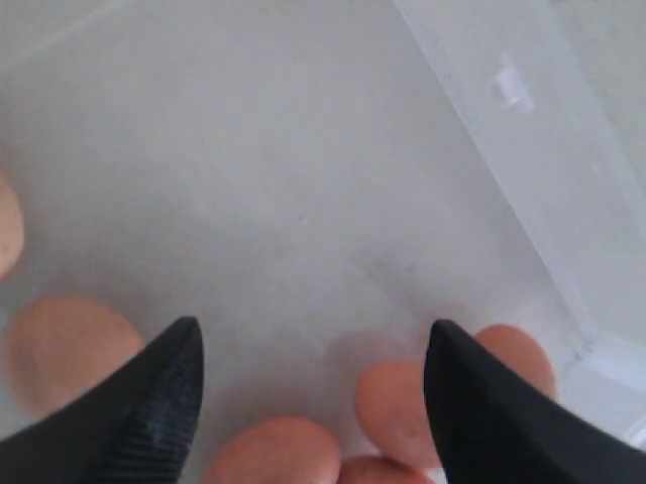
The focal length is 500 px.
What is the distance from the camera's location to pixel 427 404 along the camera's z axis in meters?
0.12

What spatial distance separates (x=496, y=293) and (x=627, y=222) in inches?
3.84

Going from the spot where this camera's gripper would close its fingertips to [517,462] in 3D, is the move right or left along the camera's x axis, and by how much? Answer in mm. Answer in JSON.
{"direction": "right", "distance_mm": 29}

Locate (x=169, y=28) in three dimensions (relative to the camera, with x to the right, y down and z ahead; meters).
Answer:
(-0.063, -0.079, 0.207)

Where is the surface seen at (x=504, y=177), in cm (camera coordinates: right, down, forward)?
(9.7, -2.3, 26.4)

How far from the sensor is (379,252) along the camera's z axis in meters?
0.24

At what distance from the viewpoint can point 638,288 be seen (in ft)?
0.98

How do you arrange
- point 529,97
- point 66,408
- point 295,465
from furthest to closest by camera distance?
point 529,97, point 295,465, point 66,408

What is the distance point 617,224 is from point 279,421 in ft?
0.73

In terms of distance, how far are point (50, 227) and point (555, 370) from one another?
0.875 feet

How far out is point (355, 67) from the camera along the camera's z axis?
0.769 ft

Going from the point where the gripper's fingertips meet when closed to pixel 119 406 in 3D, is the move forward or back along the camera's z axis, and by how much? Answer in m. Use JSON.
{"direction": "back", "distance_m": 0.042}

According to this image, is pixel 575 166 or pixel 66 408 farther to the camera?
pixel 575 166

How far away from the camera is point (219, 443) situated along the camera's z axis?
0.741 feet

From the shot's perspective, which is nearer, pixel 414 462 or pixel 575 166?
pixel 414 462

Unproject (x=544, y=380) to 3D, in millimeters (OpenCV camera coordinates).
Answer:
(96, 69, 217)

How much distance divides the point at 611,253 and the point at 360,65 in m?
0.18

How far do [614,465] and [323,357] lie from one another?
0.18 metres

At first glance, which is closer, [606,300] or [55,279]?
[55,279]

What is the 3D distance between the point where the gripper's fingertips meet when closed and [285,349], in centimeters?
11.6

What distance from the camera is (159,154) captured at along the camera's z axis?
208 mm

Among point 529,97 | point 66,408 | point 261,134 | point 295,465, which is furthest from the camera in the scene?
point 529,97

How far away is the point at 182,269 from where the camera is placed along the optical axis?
0.21 meters

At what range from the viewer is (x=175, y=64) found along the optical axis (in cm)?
20.8

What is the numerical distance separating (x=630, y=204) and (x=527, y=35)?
0.385ft

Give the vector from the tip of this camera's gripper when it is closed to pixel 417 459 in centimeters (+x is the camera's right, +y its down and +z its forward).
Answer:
(3.8, 6.0, 7.3)

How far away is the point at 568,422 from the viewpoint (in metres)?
0.08
